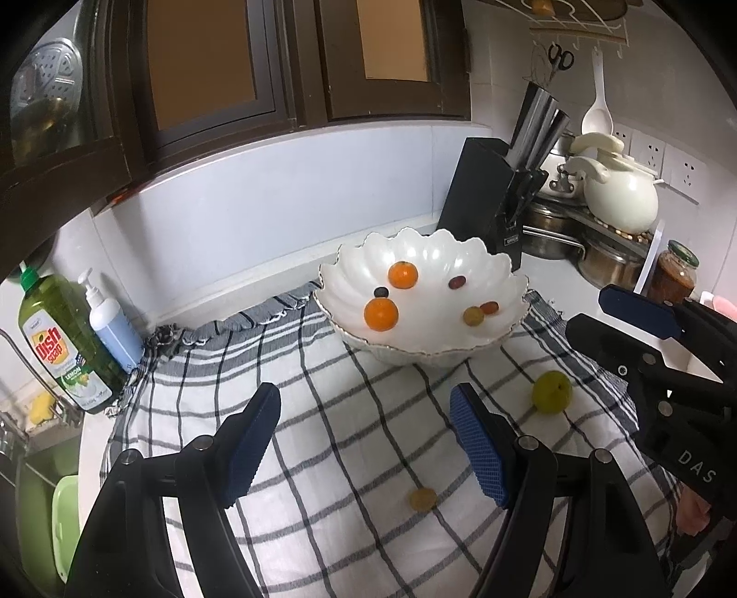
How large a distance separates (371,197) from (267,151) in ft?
0.656

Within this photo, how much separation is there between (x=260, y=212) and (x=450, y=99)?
19.05 inches

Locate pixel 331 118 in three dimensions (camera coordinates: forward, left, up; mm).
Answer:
(411, 60, 341)

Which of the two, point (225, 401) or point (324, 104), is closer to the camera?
point (225, 401)

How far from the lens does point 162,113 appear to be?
1.032 ft

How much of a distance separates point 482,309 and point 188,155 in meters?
0.543

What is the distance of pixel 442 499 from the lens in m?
0.207

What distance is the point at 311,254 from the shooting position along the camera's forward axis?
1.542 feet

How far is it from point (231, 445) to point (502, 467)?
81 millimetres

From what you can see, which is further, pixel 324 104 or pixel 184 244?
pixel 324 104

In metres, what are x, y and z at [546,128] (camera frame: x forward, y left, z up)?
(0.268, -0.250, 0.254)

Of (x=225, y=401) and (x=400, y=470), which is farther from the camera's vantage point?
(x=225, y=401)

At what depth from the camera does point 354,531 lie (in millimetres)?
192

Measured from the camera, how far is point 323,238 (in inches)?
18.55

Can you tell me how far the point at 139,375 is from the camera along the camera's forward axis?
1.067 feet

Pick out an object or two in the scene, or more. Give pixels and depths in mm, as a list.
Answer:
- checked cloth (323, 368): 340 mm
- small yellow grape (423, 498): 198 mm
- green fruit (552, 392): 236 mm
- white scalloped bowl (498, 341): 259 mm

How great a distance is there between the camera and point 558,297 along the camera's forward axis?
1.321ft

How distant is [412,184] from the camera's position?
0.491m
